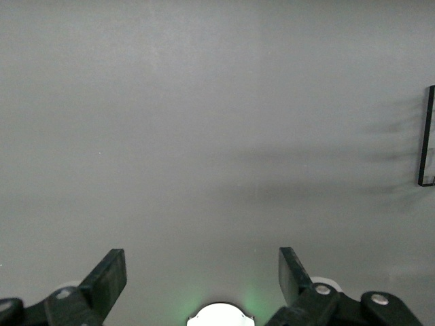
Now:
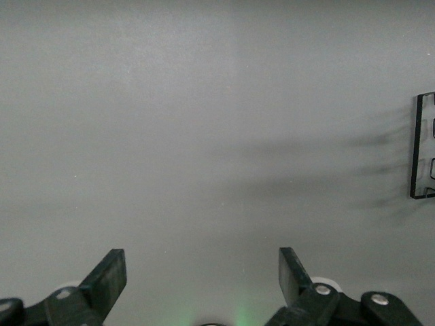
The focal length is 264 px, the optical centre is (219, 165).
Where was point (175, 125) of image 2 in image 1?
[197, 107]
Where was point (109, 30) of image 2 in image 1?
[139, 13]
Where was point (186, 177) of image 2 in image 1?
[205, 157]
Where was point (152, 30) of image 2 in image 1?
[181, 15]
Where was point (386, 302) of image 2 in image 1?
on the gripper
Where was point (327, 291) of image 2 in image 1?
on the gripper
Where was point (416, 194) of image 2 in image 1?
[424, 182]
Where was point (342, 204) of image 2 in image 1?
[353, 188]
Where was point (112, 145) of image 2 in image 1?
[136, 124]
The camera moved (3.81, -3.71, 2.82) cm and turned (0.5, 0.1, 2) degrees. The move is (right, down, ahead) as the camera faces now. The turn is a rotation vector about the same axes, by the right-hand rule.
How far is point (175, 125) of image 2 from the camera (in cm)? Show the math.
In image 1: (197, 107)
Lens distortion: small
With the camera's turn undone = (197, 107) rotated by (-0.5, -0.1, -2) degrees = (195, 110)
Disparity in x = 195 - 175 = 20 px
Pixels from centre = 195 - 219 = -24 px
Depth = (focal length * move right - pixels from centre * move ahead) / disparity = (264 * 3.81 - (-24) * 2.82) / 20 = (1005.84 - (-67.68)) / 20 = 1073.52 / 20 = 53.7 cm
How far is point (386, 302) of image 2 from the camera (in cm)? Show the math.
In image 1: it moves with the camera, so can't triangulate
Depth: about 9.3 cm
